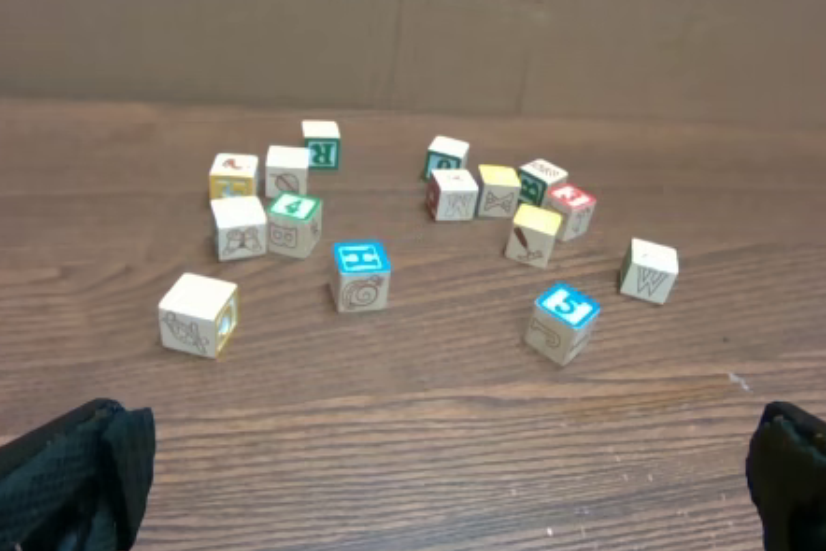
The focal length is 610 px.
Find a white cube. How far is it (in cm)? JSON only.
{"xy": [197, 307], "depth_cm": 31.0}
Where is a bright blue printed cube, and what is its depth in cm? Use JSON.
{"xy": [563, 322], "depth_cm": 34.4}
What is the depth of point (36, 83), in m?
0.556
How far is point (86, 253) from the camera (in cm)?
37.9
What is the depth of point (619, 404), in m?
0.337
